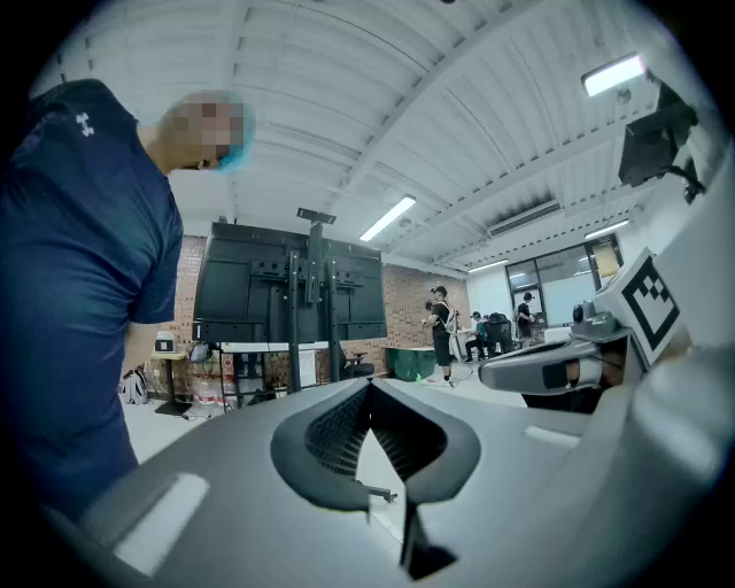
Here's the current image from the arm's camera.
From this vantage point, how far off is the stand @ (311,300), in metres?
0.906

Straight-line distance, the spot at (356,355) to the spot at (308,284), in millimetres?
2144

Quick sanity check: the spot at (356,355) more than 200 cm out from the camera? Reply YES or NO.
YES

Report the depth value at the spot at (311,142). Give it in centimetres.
139.3

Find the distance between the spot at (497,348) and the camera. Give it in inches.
93.5

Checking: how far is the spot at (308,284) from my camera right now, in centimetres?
91.4

